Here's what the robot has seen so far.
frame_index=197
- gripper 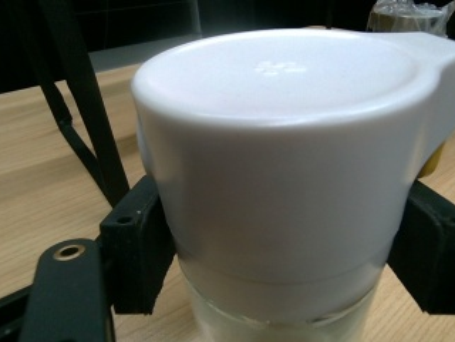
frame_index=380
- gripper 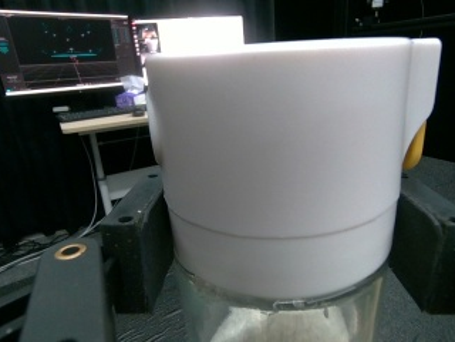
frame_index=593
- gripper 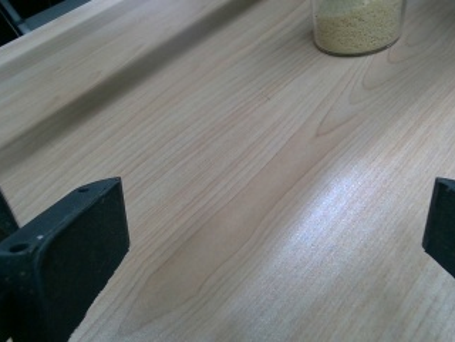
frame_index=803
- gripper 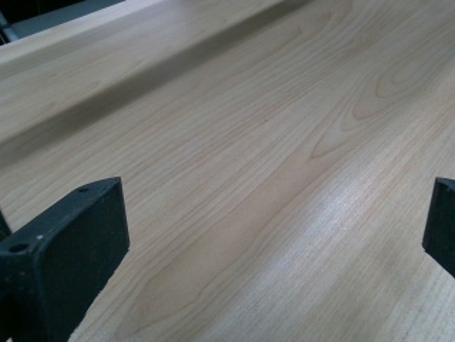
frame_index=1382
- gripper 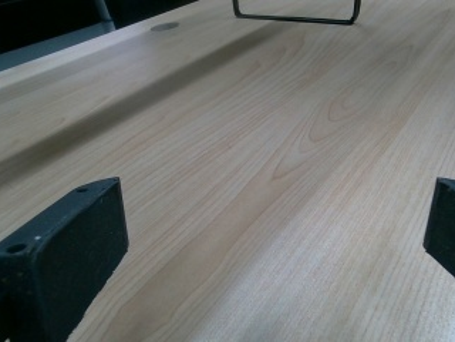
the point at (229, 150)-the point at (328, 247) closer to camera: the point at (328, 247)
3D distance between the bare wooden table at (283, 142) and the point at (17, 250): 17.4cm
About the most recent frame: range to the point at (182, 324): 12.6cm
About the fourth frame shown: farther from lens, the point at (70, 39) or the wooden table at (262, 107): the point at (70, 39)
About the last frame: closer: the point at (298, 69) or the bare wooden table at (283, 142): the bare wooden table at (283, 142)
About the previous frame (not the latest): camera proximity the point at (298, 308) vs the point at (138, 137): the point at (298, 308)
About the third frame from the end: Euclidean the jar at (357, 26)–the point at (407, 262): 14.3cm
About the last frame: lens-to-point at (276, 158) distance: 20.1cm
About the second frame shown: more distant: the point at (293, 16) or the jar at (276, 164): the point at (293, 16)
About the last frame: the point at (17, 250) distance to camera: 6.2cm
